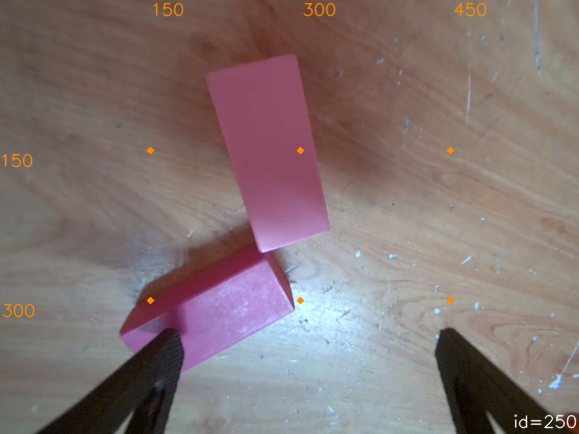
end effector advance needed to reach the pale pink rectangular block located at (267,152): 0.9in.
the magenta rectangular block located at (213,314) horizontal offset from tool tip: Left 1.4in.
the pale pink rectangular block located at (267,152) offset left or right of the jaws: Left 0.5in.
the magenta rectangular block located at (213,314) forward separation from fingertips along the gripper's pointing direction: 0.3in.
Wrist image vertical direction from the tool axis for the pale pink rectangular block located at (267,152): Up.
